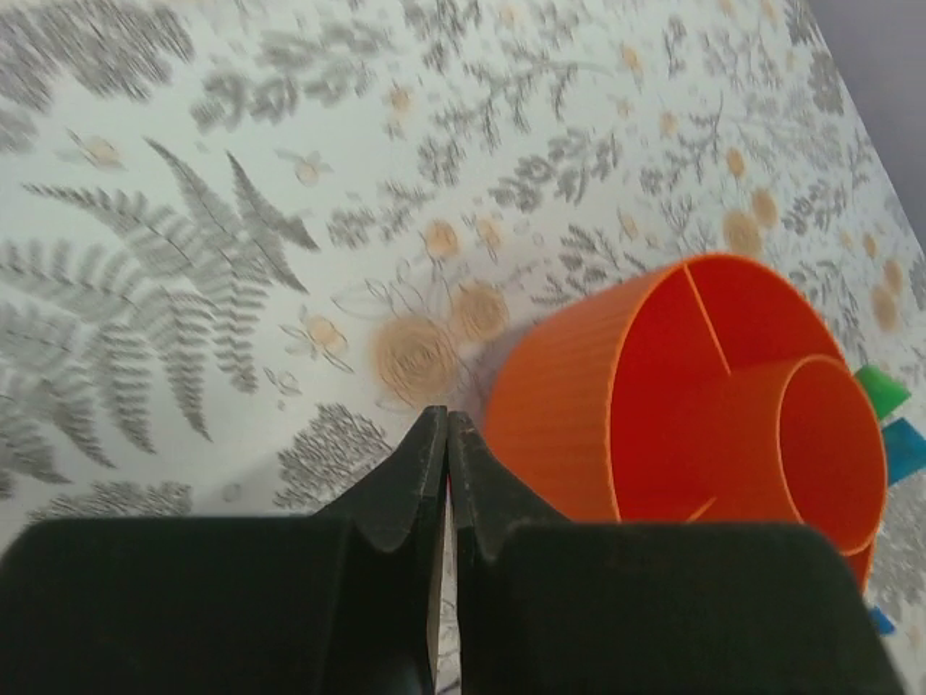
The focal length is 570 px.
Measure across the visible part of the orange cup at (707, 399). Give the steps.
Real size: about 13.4 cm
Endpoints: (512, 352), (881, 442)
Size in the image = sqrt((881 - 512)^2 + (442 - 352)^2) = 380 px
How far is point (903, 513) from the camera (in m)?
0.42
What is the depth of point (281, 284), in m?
0.22
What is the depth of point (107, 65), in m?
0.21
